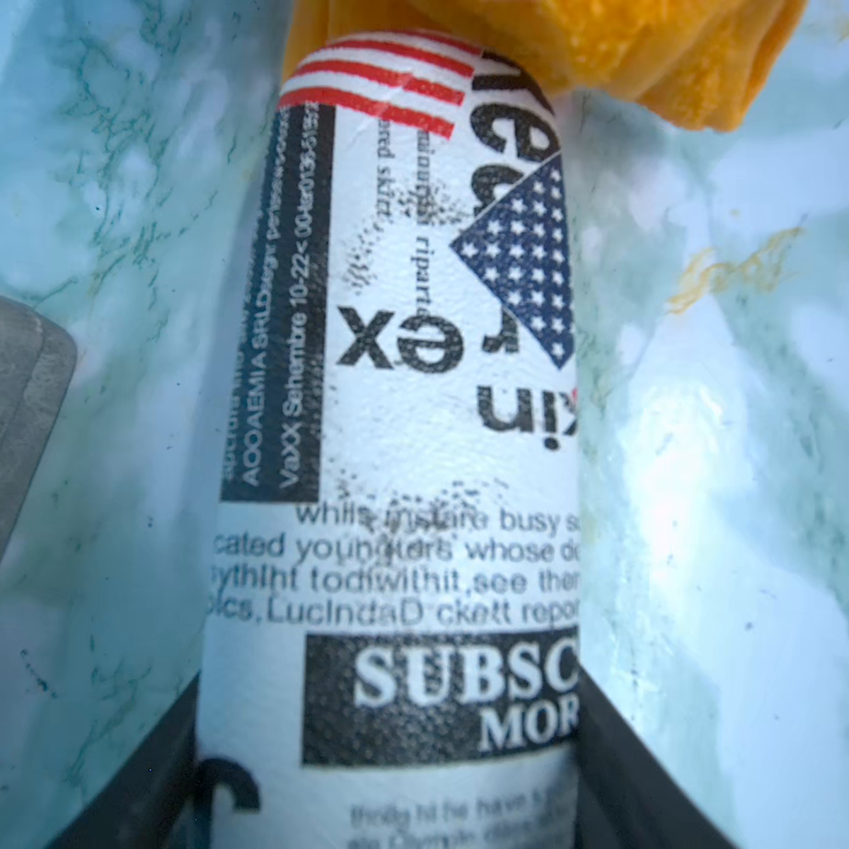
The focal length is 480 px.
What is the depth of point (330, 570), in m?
0.064
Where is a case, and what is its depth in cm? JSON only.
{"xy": [417, 368], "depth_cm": 7.3}
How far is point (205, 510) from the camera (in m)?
0.129
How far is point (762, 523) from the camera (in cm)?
11.9
